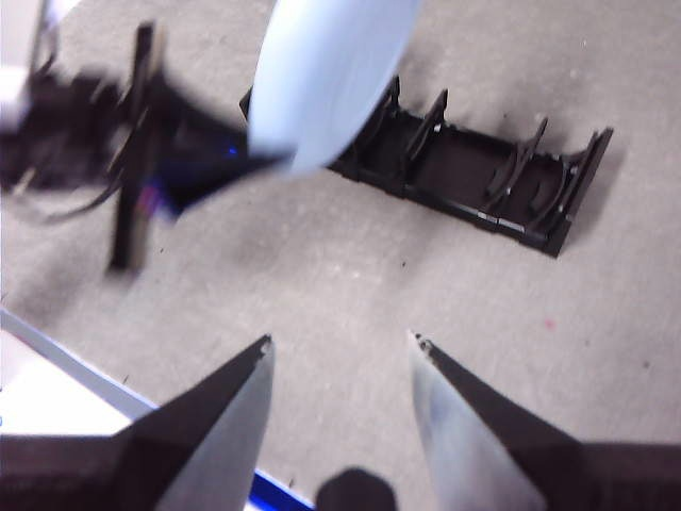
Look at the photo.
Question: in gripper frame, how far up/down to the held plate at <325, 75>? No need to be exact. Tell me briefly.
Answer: Move 7 cm up.

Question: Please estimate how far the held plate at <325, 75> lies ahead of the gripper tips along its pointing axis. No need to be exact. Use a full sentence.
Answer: Along the tool axis, the held plate at <325, 75> sits beyond the tool tip by 22 cm.

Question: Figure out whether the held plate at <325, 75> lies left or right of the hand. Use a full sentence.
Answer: To reach the held plate at <325, 75>, the hand has to go left.

